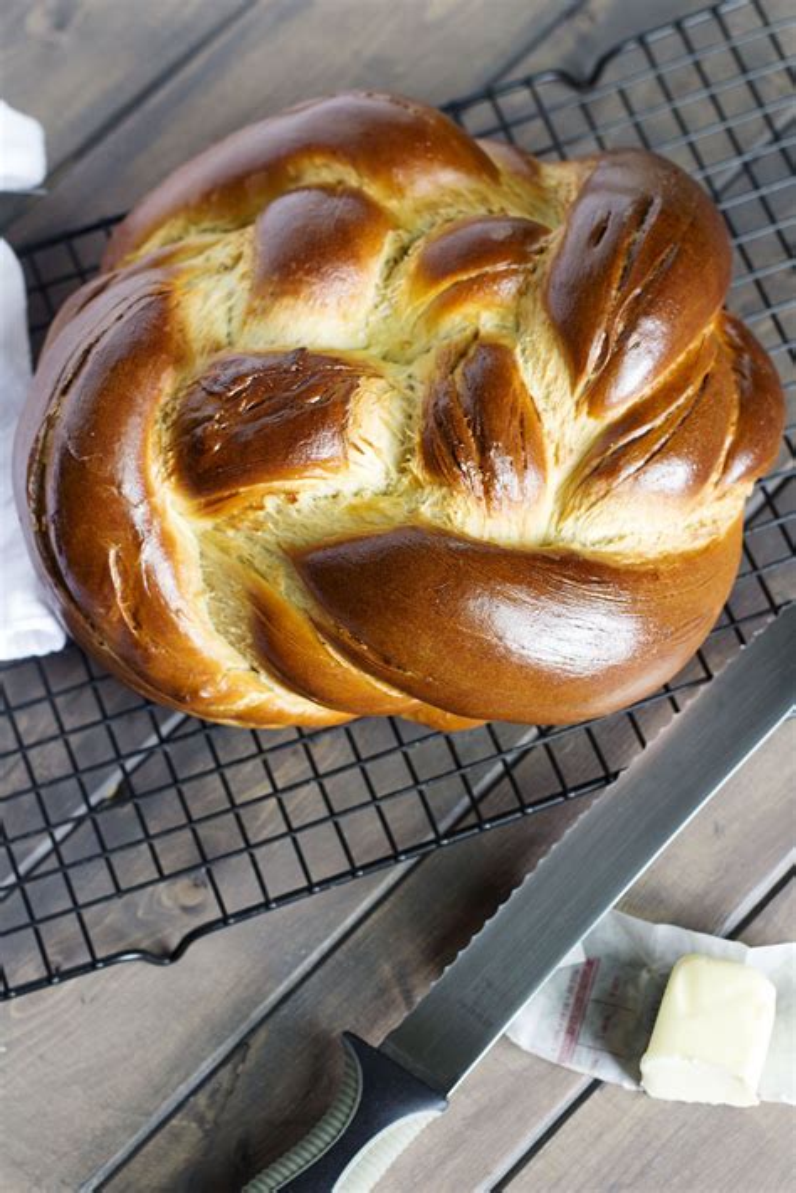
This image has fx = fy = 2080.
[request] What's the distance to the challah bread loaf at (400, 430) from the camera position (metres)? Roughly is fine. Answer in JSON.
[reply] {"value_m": 0.63}
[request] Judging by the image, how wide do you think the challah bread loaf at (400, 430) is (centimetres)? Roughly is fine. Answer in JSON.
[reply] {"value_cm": 23}
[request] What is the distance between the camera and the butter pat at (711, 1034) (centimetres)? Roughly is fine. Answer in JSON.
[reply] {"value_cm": 73}
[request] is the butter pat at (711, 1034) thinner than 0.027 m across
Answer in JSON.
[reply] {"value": false}
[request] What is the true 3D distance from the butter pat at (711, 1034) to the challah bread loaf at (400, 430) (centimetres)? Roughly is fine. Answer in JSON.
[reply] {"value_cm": 25}
